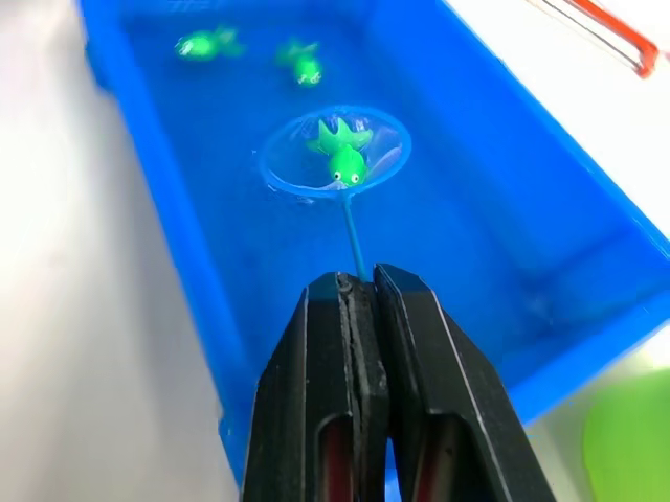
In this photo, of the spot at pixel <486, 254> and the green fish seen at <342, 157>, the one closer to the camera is the green fish seen at <342, 157>.
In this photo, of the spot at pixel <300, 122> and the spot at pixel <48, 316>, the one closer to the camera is the spot at pixel <48, 316>.
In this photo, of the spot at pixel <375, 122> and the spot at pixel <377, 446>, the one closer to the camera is the spot at pixel <377, 446>.
